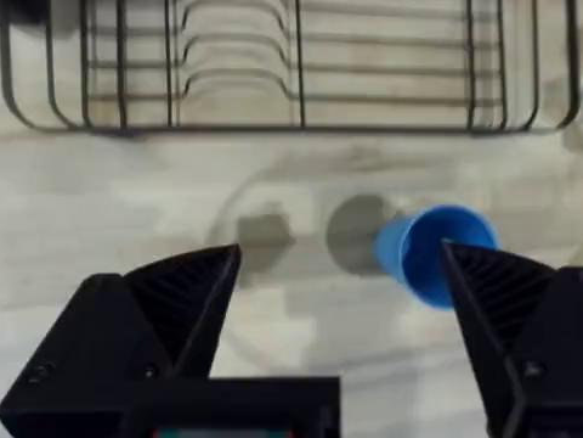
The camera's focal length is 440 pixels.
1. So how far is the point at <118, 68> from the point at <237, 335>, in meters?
0.248 m
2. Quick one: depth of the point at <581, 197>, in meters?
0.422 m
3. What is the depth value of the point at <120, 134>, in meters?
0.387 m
